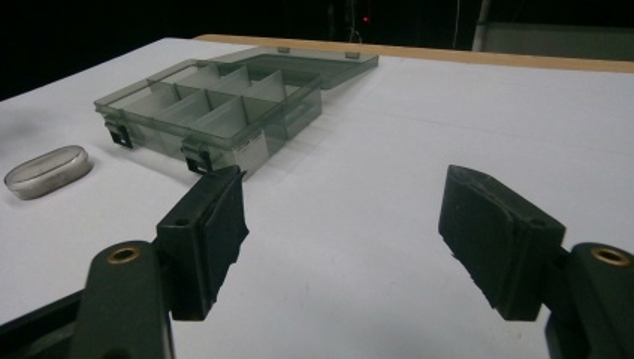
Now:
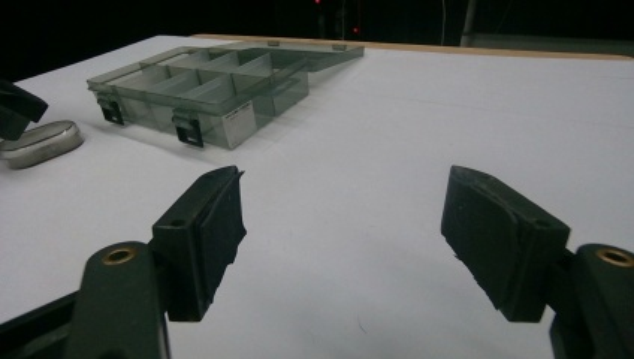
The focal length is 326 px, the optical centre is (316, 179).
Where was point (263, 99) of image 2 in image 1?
[276, 127]
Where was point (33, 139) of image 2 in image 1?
[43, 169]
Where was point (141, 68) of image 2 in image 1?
[148, 84]
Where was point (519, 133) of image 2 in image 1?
[548, 166]
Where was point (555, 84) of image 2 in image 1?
[585, 104]
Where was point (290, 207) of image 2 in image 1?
[306, 254]
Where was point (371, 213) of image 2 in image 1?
[392, 264]
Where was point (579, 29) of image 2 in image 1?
[602, 17]
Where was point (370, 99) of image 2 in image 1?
[386, 120]
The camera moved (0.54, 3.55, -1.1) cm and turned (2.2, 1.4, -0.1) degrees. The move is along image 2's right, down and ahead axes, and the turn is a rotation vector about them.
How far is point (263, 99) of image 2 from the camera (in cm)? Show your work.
In image 1: (276, 127)
Lens distortion: small
With the camera's turn undone = (276, 127) rotated by (-2.2, -1.4, 0.1) degrees = (268, 140)
Disparity in y = 140 − 99 = 41 px
Pixels from centre = 140 − 179 = -39 px
Depth = (focal length × move down − pixels from centre × move ahead) / disparity = (326 × 3.55 − (-39) × (-1.1)) / 41 = (1157.3 − 42.9) / 41 = 1114.4 / 41 = 27.2 cm
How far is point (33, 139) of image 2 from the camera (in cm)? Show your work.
In image 1: (43, 169)
Lens distortion: small
With the camera's turn undone = (43, 169) rotated by (-2.2, -1.4, 0.1) degrees = (29, 181)
Disparity in y = 181 − 139 = 42 px
Pixels from centre = 181 − 179 = 2 px
Depth = (focal length × move down − pixels from centre × move ahead) / disparity = (326 × 3.55 − 2 × (-1.1)) / 42 = (1157.3 − (-2.2)) / 42 = 1159.5 / 42 = 27.6 cm
